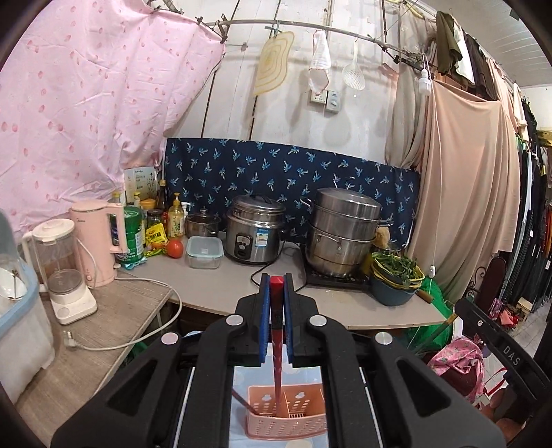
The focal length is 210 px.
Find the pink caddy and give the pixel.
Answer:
[288,419]

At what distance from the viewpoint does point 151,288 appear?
542 millimetres

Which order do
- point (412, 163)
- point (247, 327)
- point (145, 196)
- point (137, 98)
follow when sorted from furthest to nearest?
point (412, 163) > point (145, 196) > point (137, 98) > point (247, 327)

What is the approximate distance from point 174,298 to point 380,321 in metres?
0.68

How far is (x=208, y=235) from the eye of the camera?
3.230 feet

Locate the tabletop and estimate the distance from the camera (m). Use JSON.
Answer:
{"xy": [221, 289], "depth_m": 0.669}

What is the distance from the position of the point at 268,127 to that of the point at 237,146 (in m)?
0.22

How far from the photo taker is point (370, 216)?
0.72 m

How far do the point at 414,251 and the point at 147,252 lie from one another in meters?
1.33

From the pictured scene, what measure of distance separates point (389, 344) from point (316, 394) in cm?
34.4

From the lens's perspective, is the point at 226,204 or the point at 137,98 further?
the point at 226,204

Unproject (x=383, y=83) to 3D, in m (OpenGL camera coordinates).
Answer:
(0.670, 0.880, -0.992)

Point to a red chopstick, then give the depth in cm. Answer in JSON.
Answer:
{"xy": [277, 331], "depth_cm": 11.2}

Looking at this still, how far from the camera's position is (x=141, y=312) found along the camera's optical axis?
1.425 ft

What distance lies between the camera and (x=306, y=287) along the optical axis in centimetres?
77.4

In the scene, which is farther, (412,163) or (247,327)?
(412,163)

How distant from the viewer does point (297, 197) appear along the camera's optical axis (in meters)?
1.08

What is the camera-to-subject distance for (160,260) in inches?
29.87

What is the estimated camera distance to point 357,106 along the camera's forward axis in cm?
104.4

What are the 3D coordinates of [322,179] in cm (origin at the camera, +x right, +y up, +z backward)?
(23.2, 22.4, -104.3)
